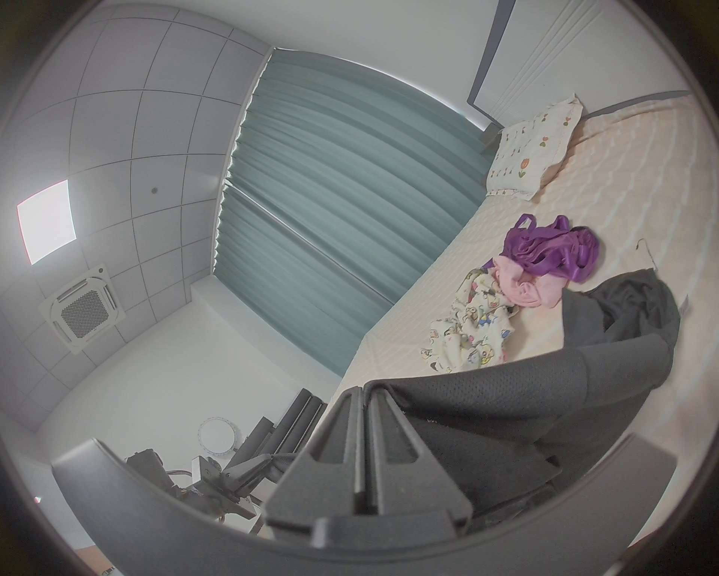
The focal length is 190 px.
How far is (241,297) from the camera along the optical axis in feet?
9.23

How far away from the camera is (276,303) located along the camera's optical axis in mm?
2590

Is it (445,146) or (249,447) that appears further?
(249,447)

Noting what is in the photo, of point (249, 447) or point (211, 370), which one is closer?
point (249, 447)

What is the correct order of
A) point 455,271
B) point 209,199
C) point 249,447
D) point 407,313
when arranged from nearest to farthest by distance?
point 455,271 → point 407,313 → point 249,447 → point 209,199

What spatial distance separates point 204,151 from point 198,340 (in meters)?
2.53

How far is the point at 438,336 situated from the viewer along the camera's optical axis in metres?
0.49

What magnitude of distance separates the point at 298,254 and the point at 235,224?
105.6 cm

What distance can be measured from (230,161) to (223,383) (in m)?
2.88

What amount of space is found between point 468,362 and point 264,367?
117.00 inches

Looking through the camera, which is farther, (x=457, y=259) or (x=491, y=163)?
(x=491, y=163)

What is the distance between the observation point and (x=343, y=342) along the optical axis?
249.9cm

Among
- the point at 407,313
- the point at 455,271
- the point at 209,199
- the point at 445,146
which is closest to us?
the point at 455,271

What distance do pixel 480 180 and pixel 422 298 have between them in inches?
43.12

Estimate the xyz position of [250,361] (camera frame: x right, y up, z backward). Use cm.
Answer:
(-162.8, -109.5, -257.6)

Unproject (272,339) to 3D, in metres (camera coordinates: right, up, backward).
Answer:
(-1.298, -0.768, -2.704)

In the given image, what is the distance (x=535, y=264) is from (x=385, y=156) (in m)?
1.50

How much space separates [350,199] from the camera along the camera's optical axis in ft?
5.40

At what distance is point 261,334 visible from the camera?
8.749ft

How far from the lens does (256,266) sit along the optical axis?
94.31 inches

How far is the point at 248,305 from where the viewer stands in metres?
2.83

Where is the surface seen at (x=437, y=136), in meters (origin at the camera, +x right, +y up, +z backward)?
(0.606, 1.167, -1.201)

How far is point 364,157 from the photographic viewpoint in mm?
1441
